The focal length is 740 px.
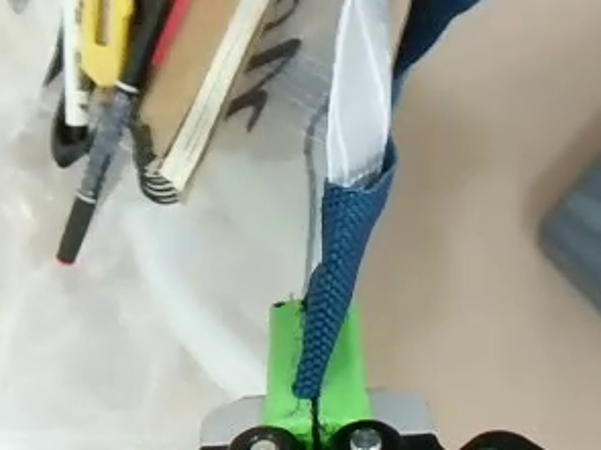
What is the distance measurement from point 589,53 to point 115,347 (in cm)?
29.3

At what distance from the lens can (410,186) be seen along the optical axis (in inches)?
14.63

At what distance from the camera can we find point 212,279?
375 millimetres

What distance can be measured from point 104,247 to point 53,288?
0.038m

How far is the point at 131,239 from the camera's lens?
37.5 centimetres

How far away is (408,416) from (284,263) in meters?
0.250

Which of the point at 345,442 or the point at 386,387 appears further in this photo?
the point at 386,387

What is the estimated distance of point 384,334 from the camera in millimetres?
380

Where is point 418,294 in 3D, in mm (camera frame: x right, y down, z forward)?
(60, 36, 375)

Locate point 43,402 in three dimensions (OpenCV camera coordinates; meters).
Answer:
(-0.145, 0.102, 0.399)

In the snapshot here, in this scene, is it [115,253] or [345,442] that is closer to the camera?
[345,442]

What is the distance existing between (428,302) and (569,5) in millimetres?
169

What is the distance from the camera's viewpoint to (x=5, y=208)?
0.367m

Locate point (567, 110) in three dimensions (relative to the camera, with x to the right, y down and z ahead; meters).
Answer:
(0.135, -0.056, 0.357)

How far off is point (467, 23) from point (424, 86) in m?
0.039

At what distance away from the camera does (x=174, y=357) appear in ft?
1.278

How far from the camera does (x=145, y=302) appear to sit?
1.259 ft

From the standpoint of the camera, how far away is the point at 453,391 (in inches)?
14.85

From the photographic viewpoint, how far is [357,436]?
107 mm

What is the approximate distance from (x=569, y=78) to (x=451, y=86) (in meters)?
0.061
